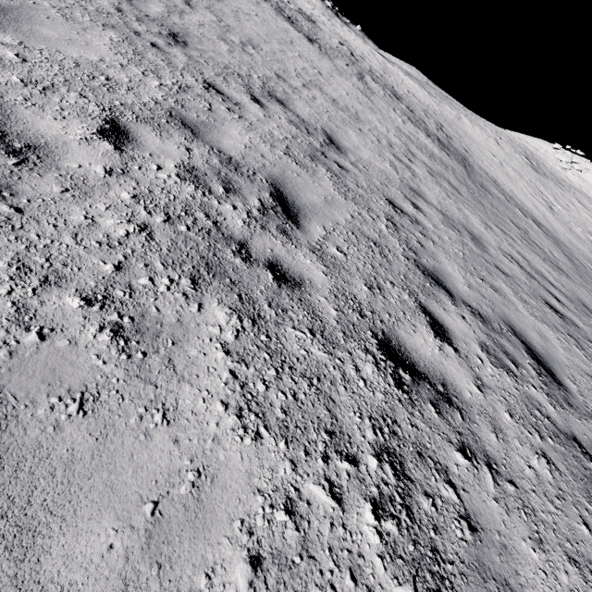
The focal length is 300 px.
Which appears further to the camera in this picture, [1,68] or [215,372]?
[1,68]

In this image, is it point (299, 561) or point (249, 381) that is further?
point (249, 381)

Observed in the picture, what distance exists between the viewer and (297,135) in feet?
19.6

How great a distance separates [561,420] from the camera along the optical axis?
11.0 ft

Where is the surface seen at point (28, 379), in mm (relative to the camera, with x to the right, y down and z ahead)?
(-1240, 388, 1371)

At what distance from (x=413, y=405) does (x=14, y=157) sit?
366 centimetres

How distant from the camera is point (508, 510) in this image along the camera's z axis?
214 centimetres

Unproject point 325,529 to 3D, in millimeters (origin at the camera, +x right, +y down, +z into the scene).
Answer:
(149, 1197, 1518)

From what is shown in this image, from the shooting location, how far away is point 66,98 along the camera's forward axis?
122 inches

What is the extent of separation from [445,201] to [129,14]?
863 centimetres

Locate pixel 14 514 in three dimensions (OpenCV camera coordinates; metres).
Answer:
(-1.03, 0.80, 1.08)

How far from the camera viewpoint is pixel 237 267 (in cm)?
257

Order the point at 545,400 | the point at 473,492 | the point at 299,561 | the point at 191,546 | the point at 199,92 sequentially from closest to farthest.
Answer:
the point at 191,546 → the point at 299,561 → the point at 473,492 → the point at 545,400 → the point at 199,92

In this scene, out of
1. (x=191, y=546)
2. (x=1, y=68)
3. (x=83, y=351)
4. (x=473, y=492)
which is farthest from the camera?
(x=1, y=68)

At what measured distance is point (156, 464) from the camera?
1.38m

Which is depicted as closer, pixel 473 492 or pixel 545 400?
pixel 473 492

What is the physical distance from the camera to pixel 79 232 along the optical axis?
206 centimetres

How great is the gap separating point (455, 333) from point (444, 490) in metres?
2.02

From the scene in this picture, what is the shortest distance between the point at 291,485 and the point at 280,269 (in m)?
1.79

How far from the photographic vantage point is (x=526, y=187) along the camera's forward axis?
861 inches

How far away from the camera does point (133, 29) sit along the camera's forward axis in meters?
5.62

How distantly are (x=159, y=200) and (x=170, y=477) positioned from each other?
2276mm

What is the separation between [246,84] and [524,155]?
36332mm
